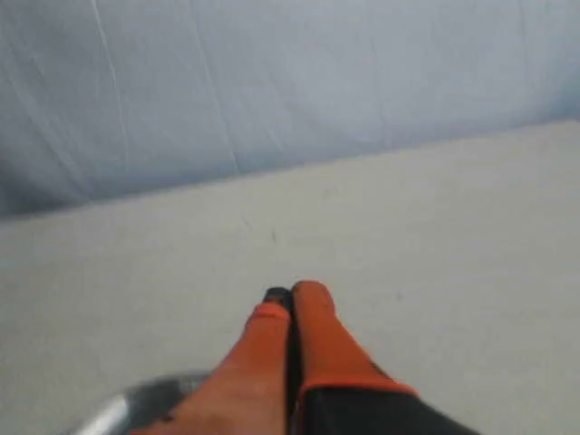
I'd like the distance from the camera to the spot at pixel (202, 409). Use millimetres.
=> Approximately 65 millimetres.
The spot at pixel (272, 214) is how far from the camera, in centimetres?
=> Approximately 58.5 centimetres.
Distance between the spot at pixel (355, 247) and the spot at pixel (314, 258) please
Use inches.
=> Approximately 1.8 inches.
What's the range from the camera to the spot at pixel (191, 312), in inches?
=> Approximately 17.7 inches.
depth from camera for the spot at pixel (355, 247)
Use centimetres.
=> Approximately 48.4 centimetres.
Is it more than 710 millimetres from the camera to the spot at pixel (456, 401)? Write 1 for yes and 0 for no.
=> 0
